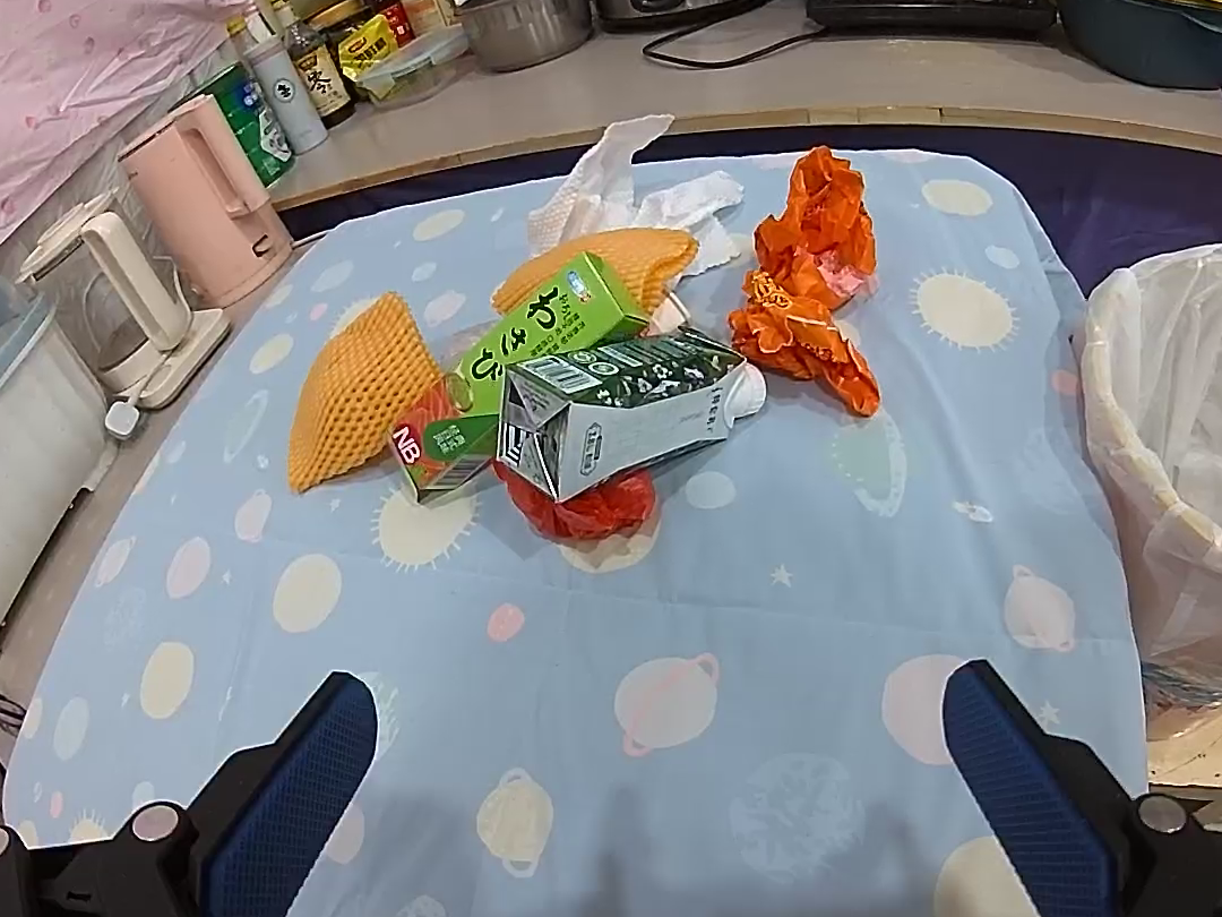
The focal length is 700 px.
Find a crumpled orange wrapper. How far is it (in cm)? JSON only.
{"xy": [806, 313], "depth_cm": 33.9}
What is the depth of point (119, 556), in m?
0.42
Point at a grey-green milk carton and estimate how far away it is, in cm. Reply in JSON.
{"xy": [619, 429], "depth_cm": 28.1}
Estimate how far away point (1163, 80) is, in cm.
46.3
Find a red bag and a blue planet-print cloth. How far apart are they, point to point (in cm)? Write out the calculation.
Red bag: pixel (585, 508), depth ≈ 30.6 cm
Blue planet-print cloth: pixel (608, 673), depth ≈ 28.6 cm
Difference in the image plane ≈ 7.0 cm
Depth difference = 30.6 − 28.6 = 2.0 cm
Distance = √(difference in the image plane² + depth difference²) = √(7.0² + 2.0²) = 7.3 cm
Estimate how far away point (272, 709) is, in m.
0.31
